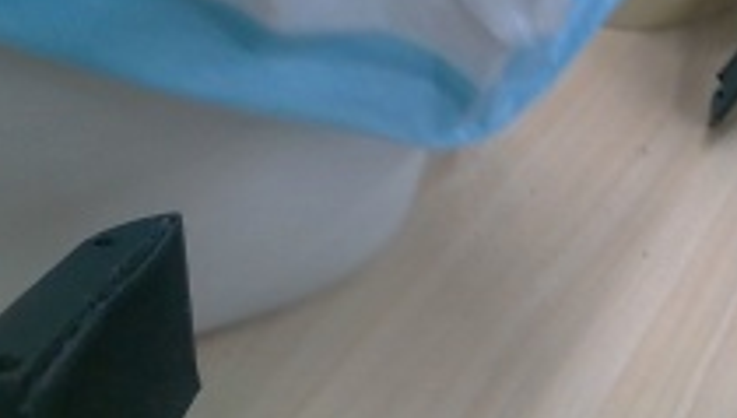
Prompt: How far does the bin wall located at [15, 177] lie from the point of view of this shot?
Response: Around 0.174 m.

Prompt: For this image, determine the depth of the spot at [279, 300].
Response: 0.274 m or so.

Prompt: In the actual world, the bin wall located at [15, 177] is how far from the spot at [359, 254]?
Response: Around 0.138 m.

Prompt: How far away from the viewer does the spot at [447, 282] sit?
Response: Depth: 0.298 m.

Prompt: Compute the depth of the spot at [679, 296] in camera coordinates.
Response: I'd estimate 0.302 m.

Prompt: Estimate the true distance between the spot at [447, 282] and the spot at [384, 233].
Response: They're about 0.033 m apart.

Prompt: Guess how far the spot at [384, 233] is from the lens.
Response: I'd say 0.290 m.

